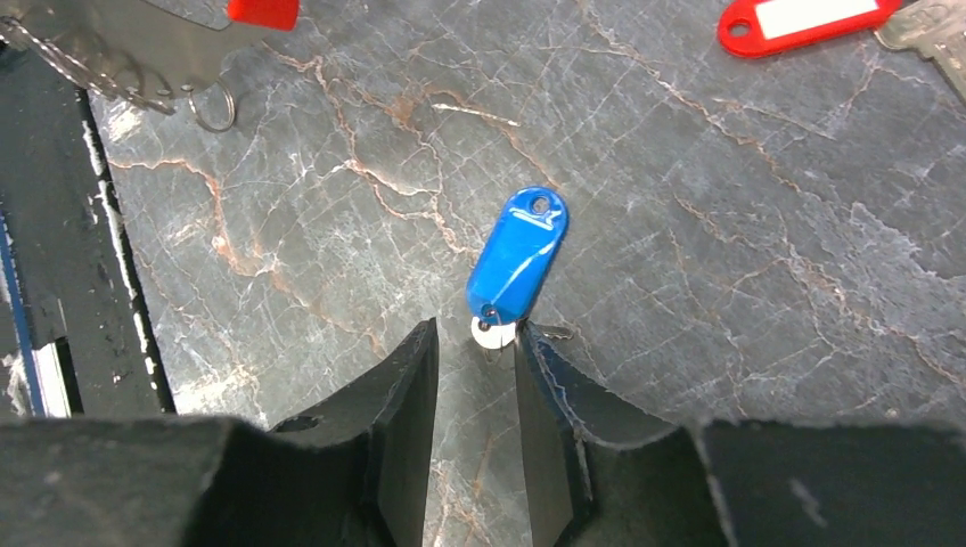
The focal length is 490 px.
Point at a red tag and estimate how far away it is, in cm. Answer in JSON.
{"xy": [766, 27], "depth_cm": 15.0}
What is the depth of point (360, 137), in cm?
18.8
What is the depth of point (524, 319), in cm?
16.0
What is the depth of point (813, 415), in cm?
13.8
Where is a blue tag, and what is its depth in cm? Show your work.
Location: (524, 239)
Edges: (486, 323), (549, 190)
Apparent size = sqrt((549 - 486)^2 + (323 - 190)^2) = 147 px
True size ≈ 4.9 cm
Depth = focal length * true size / apparent size = 490 * 4.9 / 147 = 16.3 cm
